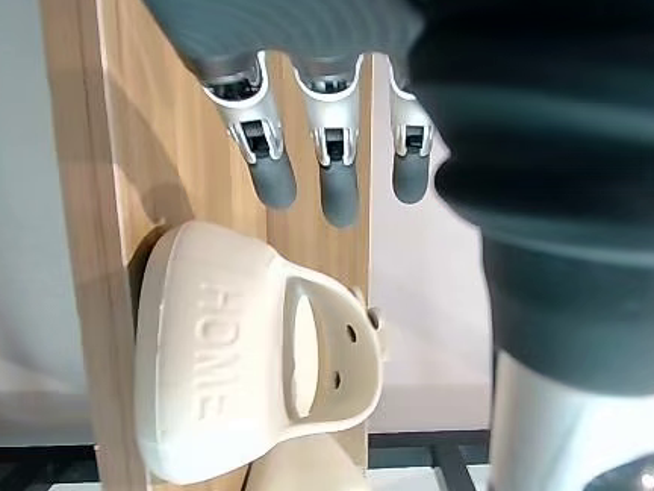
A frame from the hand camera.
Q: Say the depth of point (516, 264).
A: Approx. 6.1 cm
Q: What's the depth of point (529, 469) in this frame?
A: Approx. 7.6 cm
Q: What is the distance between point (516, 264) and point (129, 387), measured point to point?
A: Approx. 10.7 cm
Q: Depth estimate for point (498, 299), please.
A: Approx. 6.9 cm
Q: Point (645, 126) is how far from the camera?
A: Approx. 4.7 cm
Q: Please tell me the depth of point (544, 367) as seen from the camera.
A: Approx. 6.5 cm
